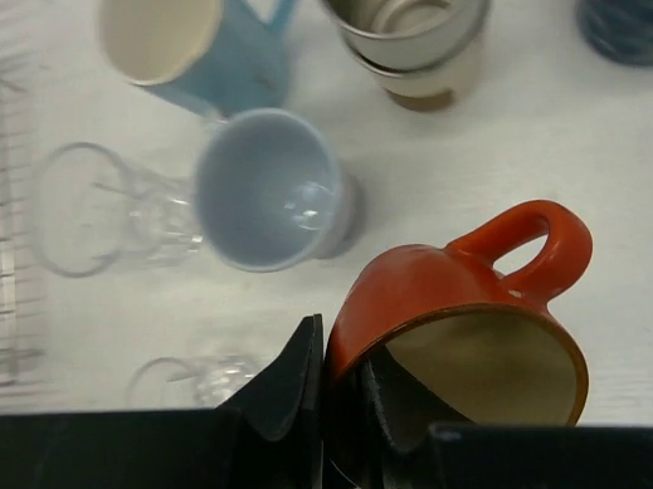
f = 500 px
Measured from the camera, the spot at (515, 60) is 31.2 centimetres away.
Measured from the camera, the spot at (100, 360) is 40.5 centimetres away.
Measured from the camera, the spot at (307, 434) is 6.3 centimetres away.
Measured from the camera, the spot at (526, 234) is 11.9 centimetres away.
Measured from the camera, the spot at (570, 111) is 30.1 centimetres away.
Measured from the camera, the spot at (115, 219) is 40.6 centimetres away.
